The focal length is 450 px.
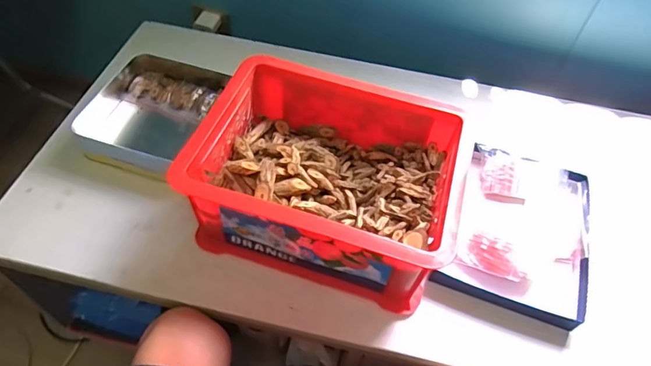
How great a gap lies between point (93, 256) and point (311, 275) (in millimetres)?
268

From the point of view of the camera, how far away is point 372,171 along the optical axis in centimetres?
58.5

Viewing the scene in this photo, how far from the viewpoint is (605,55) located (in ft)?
2.570

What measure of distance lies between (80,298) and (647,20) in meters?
1.029

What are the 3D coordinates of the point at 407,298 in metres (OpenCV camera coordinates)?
(0.095, 0.132, 0.518)

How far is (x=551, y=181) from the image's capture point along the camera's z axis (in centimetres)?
63.5

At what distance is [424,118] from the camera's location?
56.3cm

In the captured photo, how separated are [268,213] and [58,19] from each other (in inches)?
36.56

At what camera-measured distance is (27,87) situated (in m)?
1.094

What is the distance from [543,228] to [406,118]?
246 millimetres

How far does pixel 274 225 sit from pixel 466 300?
1.008 feet

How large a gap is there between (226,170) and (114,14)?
88.6cm

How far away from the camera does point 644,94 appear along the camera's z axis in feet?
2.567

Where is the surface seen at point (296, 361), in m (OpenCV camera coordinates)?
(-0.048, 0.294, 0.746)

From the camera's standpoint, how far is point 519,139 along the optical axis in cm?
69.9

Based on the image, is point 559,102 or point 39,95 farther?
point 39,95

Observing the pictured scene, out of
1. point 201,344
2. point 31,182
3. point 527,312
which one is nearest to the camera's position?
point 201,344

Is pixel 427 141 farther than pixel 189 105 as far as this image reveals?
No

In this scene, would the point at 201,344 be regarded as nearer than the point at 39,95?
Yes

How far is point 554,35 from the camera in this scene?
2.707 ft

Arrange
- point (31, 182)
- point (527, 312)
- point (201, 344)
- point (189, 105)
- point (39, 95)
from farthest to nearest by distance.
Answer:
point (39, 95) → point (189, 105) → point (31, 182) → point (527, 312) → point (201, 344)

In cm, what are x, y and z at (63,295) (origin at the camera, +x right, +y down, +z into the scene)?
(-43.4, 18.6, 74.6)

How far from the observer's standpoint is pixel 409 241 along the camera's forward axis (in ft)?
1.585
